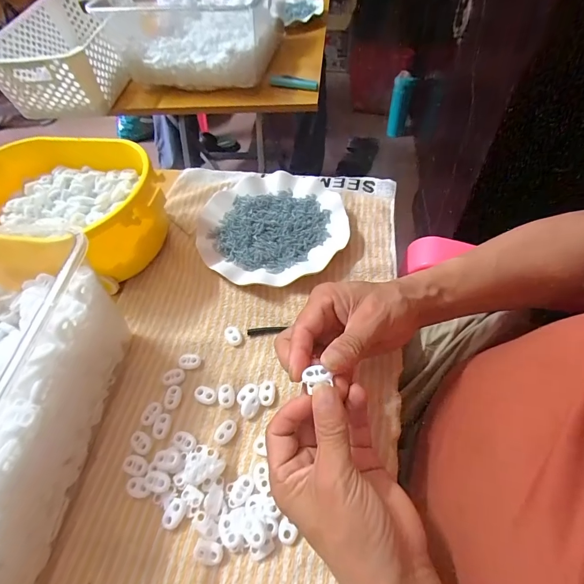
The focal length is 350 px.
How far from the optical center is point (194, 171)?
0.534 metres

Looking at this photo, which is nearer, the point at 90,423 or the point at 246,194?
the point at 90,423

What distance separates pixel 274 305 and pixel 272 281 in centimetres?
2.6

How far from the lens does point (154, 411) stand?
1.095 feet

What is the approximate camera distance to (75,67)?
0.587 m

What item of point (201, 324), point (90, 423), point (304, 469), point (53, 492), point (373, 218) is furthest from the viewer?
point (373, 218)

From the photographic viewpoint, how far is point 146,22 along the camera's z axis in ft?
2.462

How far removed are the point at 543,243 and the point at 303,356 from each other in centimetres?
25.6

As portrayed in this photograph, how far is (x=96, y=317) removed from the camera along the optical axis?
306mm

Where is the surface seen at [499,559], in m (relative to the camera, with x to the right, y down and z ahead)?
(0.124, 0.160, 0.210)

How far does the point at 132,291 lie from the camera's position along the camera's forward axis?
0.428m

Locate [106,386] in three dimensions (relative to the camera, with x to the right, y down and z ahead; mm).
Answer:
(-178, 90, 337)

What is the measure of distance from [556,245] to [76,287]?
1.388 feet

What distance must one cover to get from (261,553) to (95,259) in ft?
1.077

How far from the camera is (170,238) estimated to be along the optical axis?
46.8 cm

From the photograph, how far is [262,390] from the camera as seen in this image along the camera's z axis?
0.334 m

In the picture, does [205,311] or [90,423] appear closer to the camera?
[90,423]

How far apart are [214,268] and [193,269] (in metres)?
0.051

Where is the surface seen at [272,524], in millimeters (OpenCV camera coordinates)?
(-15, 183, 276)

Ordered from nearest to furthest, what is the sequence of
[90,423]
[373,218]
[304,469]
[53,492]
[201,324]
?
[304,469]
[53,492]
[90,423]
[201,324]
[373,218]

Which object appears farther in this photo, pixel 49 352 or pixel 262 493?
pixel 262 493

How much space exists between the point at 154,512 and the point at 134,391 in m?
0.115

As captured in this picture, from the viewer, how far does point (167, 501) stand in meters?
0.290
